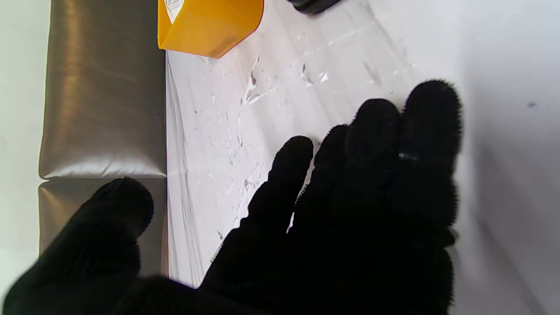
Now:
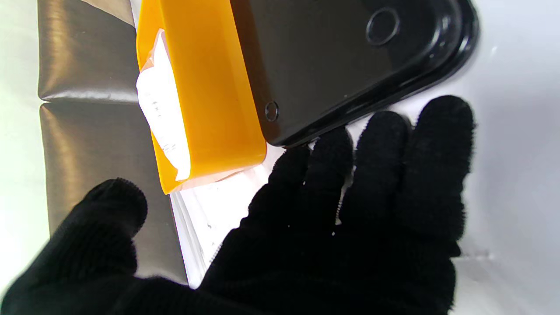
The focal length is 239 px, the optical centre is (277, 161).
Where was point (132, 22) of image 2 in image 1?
out of view
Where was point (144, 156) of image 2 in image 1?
[148, 46]
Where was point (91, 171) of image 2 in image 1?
[93, 42]
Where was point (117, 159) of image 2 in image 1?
[122, 40]
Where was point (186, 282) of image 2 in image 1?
[165, 175]
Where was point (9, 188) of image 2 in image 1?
[12, 32]
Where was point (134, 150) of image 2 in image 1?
[139, 36]
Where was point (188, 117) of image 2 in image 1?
out of view
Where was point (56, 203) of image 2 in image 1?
[55, 62]
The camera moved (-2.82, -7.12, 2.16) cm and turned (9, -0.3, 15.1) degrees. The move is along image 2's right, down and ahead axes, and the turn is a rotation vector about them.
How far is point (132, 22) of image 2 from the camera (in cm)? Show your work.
Same point in image 1: out of view, so can't triangulate
Depth ≈ 57.4 cm
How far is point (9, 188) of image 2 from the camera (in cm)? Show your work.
Same point in image 1: (12, 32)
Lens distortion: too large to triangulate
Depth ≈ 36.3 cm
